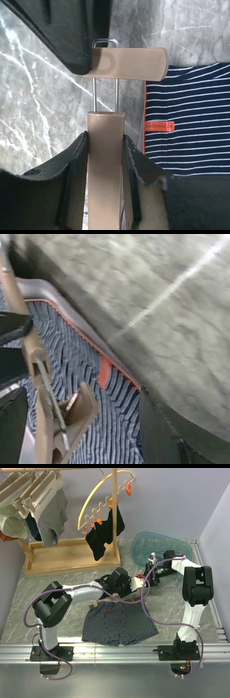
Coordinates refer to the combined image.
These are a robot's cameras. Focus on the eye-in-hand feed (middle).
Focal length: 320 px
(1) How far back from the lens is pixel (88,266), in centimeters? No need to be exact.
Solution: Depth: 23 cm.
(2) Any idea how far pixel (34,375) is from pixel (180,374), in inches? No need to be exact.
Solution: Close to 3 in.
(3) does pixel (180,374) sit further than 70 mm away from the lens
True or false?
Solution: true
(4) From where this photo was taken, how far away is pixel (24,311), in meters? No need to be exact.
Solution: Estimated at 0.22 m.
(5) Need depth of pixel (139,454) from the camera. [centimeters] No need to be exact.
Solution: Estimated at 24 cm.
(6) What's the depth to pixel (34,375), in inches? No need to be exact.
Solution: It's about 7 in away.
